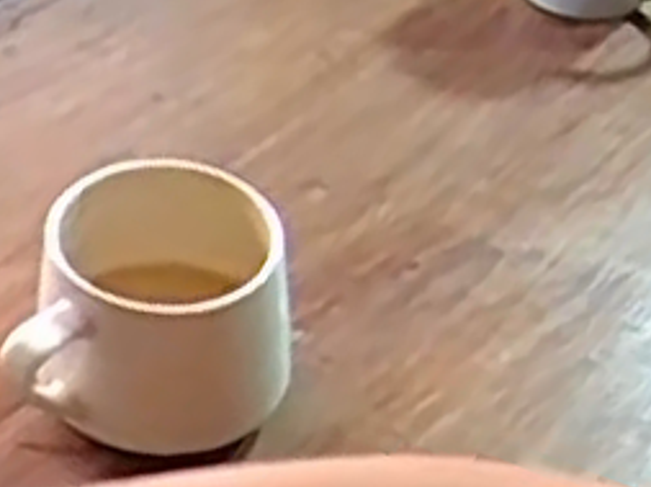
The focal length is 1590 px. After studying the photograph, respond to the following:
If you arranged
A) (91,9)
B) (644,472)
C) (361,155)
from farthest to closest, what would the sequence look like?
(91,9) → (361,155) → (644,472)

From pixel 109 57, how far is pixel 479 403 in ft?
0.83

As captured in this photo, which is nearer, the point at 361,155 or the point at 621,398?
the point at 621,398

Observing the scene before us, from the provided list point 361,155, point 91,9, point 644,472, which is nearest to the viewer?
point 644,472

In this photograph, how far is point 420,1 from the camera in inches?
29.75

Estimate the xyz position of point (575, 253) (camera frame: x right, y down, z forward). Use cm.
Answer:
(9.9, 0.4, 63.2)

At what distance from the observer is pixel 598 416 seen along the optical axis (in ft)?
1.87

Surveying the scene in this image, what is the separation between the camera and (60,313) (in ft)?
1.64

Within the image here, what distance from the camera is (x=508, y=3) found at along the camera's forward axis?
2.494ft

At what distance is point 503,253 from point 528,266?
0.01 m

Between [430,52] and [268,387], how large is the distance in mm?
243

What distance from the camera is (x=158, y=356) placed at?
50.6 centimetres

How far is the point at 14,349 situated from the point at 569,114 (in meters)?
0.30

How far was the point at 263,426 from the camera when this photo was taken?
1.767 ft

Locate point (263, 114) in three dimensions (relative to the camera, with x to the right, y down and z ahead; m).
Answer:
(-0.027, -0.055, 0.688)

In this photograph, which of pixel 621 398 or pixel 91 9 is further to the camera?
pixel 91 9

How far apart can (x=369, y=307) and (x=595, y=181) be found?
0.414ft

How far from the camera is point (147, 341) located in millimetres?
503

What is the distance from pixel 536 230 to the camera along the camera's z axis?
2.099ft

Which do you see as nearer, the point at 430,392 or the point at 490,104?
the point at 430,392

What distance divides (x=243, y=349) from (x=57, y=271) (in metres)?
0.07

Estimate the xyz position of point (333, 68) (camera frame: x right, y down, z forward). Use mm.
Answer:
(3, -79, 723)

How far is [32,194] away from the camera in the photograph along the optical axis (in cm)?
62.5
